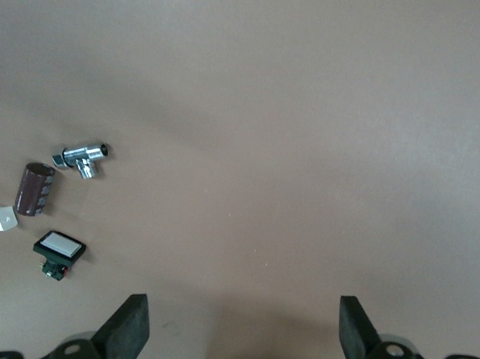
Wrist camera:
Query: tool tip to the dark cylinder located at (37, 179), distance please
[A] 34 centimetres
[B] 23 centimetres
[C] 16 centimetres
[D] 11 centimetres
Result: A
Query: is the small metal fitting located at (81, 157) more right than the gripper fingers
[A] No
[B] Yes
Result: A
Query: Is the gripper going to be short of the small metal fitting located at (81, 157) even after moving 10 centimetres in the direction it points?
[A] No
[B] Yes
Result: B
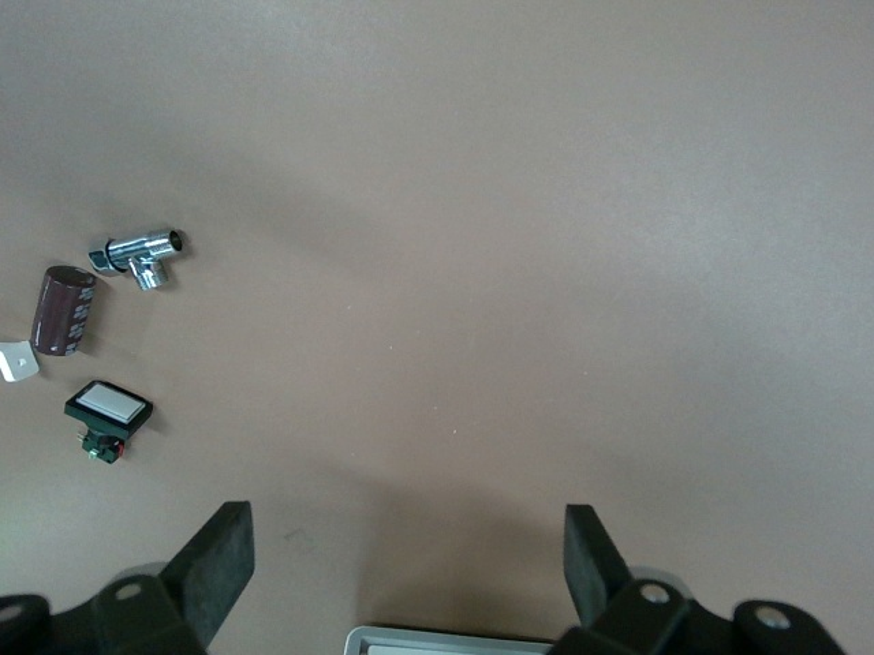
Query: tool tip to the dark cylinder located at (68, 285), distance please
[A] 33 centimetres
[B] 17 centimetres
Result: A
